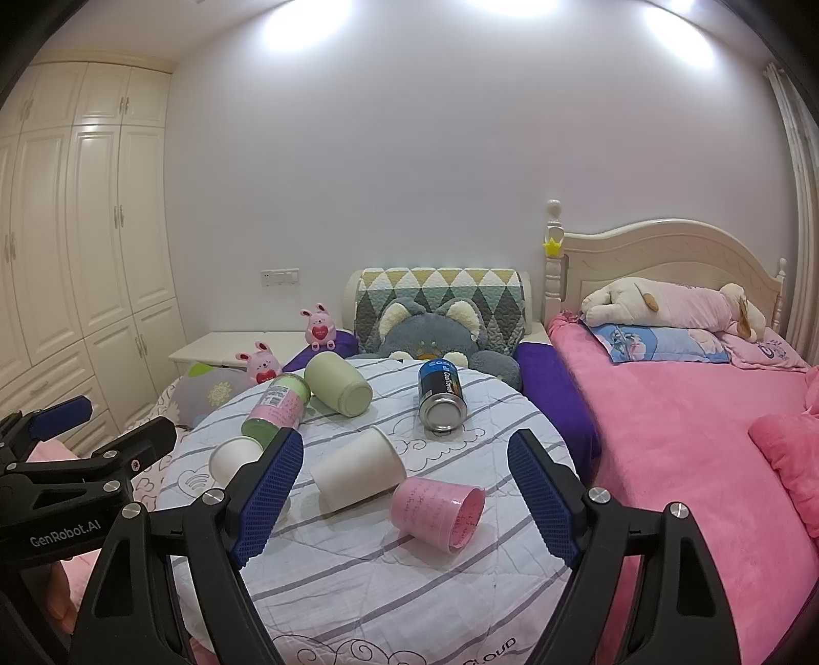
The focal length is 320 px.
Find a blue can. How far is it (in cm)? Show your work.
Pixel: (442, 407)
Endpoints: (419, 396), (462, 395)
Apparent size = √((462 − 419)² + (396 − 395)²) = 43 px
Real size ≈ 5.8 cm
Distance from the camera = focal length × real size / apparent size = 320 × 5.8 / 43 = 43.2 cm
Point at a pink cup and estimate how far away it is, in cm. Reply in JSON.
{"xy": [442, 513], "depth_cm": 23.5}
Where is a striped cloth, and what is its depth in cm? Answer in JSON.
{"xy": [339, 587], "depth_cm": 21.1}
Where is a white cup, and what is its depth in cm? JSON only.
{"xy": [368, 465], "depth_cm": 29.9}
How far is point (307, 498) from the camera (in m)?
0.315
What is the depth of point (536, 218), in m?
1.145
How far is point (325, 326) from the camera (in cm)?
111.3
